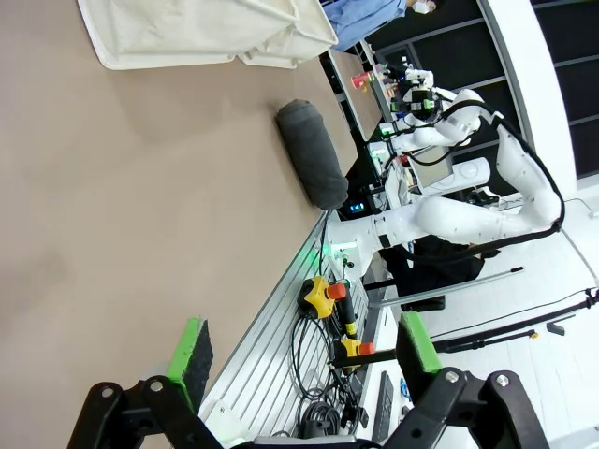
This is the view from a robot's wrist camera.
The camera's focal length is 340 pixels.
[request] how far is the grey towel at (x=311, y=166) from the yellow emergency-stop box at (x=323, y=295) in real life
A: 8.1 in B: 13.4 in
[reply] B
[request] Teleop here, how wide is the grey towel so I can set the jaws?
A: 3.2 in B: 4.7 in
[reply] A
[request] Depth to the yellow emergency-stop box, please.
A: 31.5 in B: 22.3 in
[reply] A
